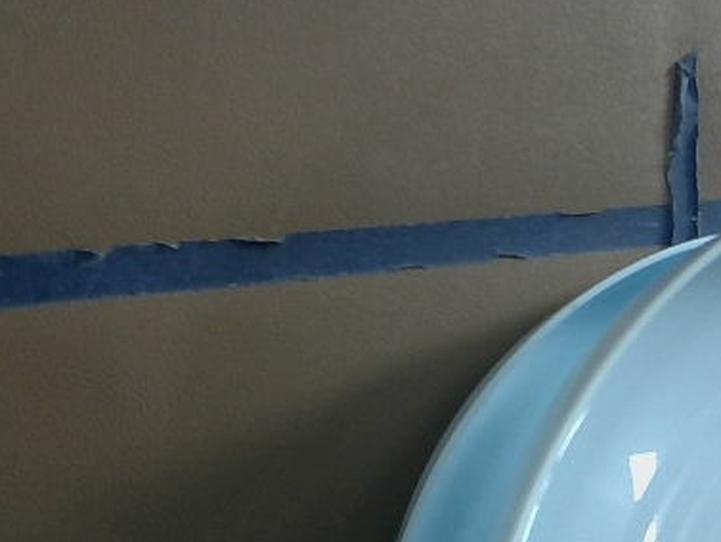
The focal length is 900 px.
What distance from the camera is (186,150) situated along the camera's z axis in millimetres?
176

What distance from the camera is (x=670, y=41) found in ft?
0.68

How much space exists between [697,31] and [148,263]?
0.447 feet

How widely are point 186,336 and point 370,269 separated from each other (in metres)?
0.04

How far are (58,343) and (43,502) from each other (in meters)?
0.03

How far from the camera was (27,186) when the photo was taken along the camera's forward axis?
169 millimetres

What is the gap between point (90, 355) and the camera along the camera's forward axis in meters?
0.17

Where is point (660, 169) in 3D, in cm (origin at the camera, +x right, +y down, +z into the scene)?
(7.0, -2.4, 20.8)

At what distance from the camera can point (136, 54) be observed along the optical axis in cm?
17.2

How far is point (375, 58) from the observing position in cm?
18.6

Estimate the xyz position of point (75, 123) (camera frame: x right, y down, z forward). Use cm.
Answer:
(-5.3, -2.7, 17.0)

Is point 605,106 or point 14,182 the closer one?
point 14,182

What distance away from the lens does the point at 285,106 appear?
18.1 cm

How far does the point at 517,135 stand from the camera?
196mm

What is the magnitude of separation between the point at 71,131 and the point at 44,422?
0.179 ft

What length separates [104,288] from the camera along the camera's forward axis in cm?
17.4

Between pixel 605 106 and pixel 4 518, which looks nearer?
pixel 4 518

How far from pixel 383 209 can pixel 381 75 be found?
0.03 metres

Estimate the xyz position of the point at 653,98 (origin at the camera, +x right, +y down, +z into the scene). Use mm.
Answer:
(68, -40, 206)
